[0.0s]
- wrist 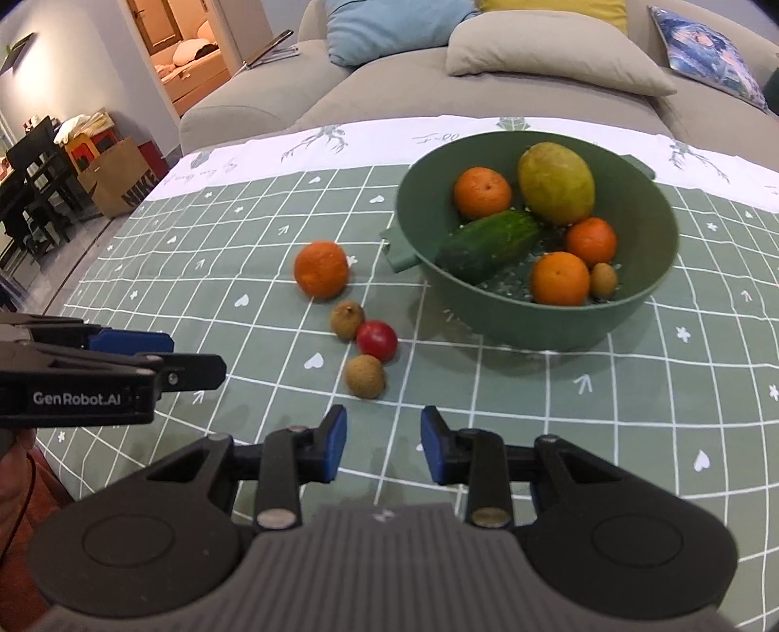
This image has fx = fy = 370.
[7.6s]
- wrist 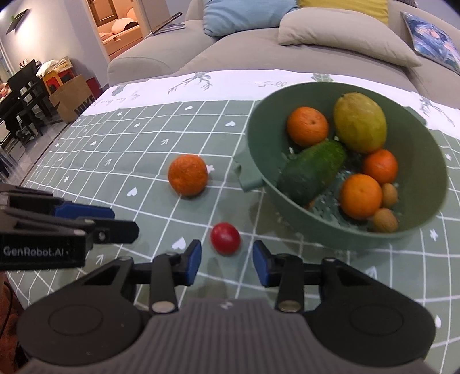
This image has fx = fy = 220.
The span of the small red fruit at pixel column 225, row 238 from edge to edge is 3 centimetres.
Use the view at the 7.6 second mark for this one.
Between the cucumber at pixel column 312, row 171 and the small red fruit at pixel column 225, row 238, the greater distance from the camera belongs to the small red fruit.
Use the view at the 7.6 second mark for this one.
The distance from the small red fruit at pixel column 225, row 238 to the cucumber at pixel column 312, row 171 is 9 centimetres.
